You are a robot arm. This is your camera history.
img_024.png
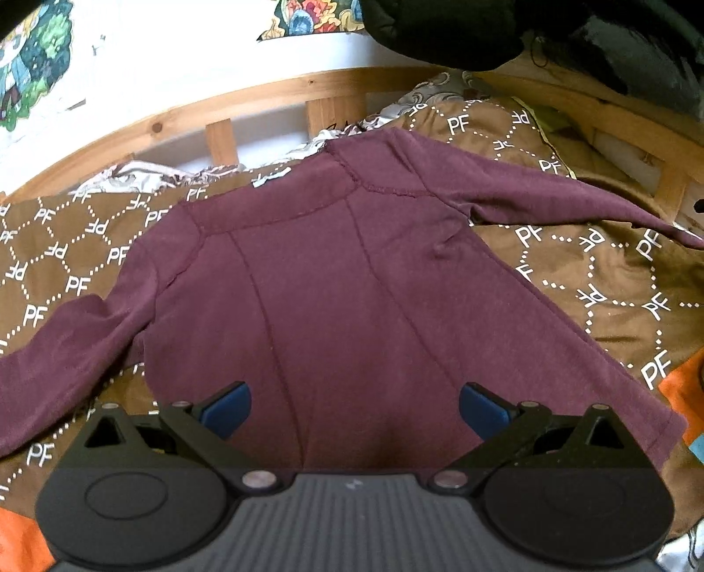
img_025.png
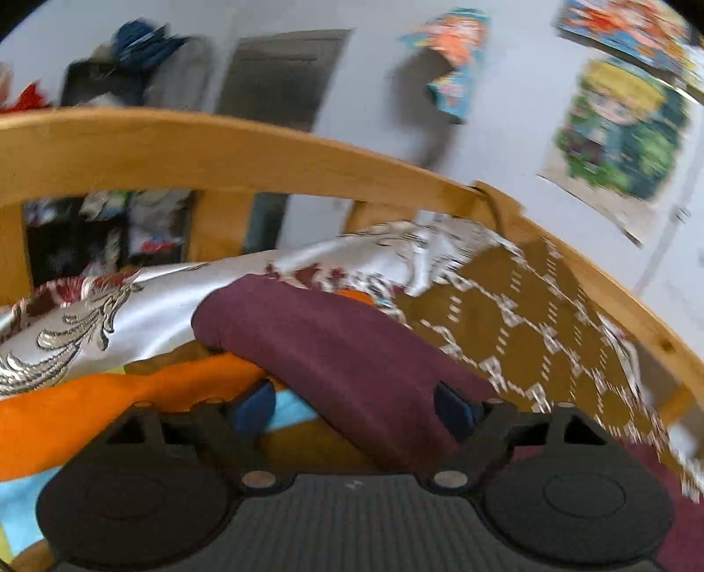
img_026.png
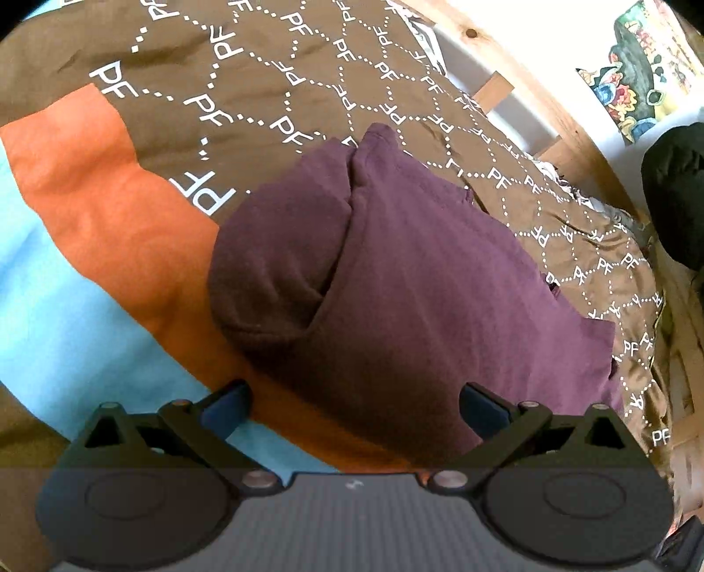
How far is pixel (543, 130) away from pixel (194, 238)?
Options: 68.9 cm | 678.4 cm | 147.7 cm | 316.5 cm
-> 68.9 cm
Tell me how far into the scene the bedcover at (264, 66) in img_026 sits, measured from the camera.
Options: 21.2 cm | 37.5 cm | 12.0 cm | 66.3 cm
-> 21.2 cm
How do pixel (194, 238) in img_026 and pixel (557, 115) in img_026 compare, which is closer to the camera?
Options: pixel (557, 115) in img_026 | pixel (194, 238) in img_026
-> pixel (194, 238) in img_026
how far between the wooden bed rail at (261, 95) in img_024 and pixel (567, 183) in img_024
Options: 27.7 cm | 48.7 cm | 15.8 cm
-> 48.7 cm
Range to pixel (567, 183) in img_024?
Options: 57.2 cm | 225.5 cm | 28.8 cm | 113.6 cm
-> 28.8 cm
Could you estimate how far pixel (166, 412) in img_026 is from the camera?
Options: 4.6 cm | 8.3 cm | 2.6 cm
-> 8.3 cm
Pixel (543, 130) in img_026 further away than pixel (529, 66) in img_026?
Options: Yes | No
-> Yes
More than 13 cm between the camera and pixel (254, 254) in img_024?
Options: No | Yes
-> Yes
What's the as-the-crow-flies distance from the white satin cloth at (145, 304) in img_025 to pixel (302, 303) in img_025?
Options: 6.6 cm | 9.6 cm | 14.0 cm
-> 9.6 cm
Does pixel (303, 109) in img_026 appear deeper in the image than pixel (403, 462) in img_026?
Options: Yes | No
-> Yes
